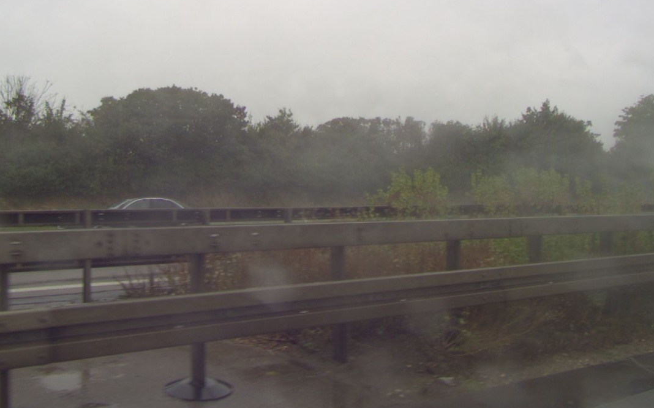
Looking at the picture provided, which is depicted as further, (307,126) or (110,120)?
(307,126)

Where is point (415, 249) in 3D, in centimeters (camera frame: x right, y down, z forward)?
(92, 46, 671)

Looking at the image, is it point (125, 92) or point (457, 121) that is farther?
point (457, 121)

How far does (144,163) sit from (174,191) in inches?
83.0

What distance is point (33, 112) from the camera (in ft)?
96.4

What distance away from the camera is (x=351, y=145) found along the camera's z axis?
40544 mm

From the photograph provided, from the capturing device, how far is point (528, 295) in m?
6.41

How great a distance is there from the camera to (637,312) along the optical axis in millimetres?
7528

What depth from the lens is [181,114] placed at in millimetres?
31422

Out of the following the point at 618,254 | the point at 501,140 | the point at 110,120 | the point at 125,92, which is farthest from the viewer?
the point at 501,140

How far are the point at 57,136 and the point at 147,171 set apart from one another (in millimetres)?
4997

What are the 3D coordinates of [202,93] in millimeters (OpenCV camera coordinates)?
(-7114, -6104, 33755)

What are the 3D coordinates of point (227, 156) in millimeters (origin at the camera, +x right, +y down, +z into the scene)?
(-5618, -2534, 33473)

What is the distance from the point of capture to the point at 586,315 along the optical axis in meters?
7.20

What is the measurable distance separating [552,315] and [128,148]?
26.3 metres

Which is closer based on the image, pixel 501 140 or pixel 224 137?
pixel 224 137

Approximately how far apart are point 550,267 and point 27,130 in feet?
92.5

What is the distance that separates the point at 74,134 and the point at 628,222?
2763cm

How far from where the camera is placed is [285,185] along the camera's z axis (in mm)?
35400

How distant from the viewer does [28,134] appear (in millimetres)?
28056

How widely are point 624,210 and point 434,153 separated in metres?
37.4

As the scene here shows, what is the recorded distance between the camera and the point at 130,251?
374cm

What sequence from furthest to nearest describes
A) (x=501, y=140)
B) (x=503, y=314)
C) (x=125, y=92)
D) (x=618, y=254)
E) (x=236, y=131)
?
1. (x=501, y=140)
2. (x=236, y=131)
3. (x=125, y=92)
4. (x=618, y=254)
5. (x=503, y=314)
